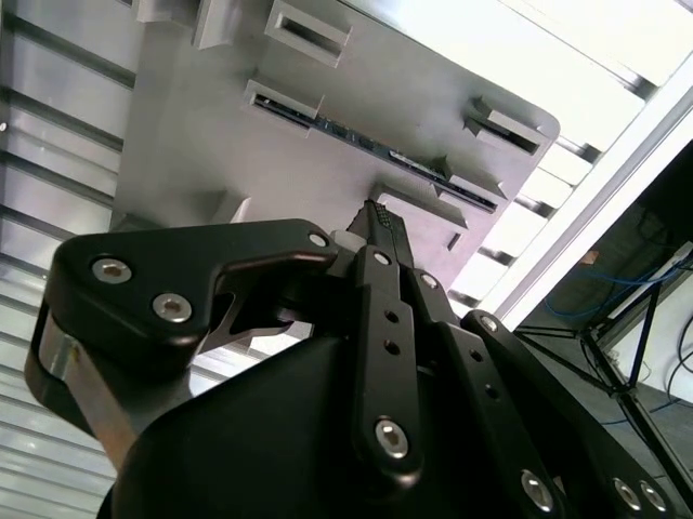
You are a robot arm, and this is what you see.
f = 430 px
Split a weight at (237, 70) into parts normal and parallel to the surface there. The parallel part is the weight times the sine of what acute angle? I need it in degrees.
1
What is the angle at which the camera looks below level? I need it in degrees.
58
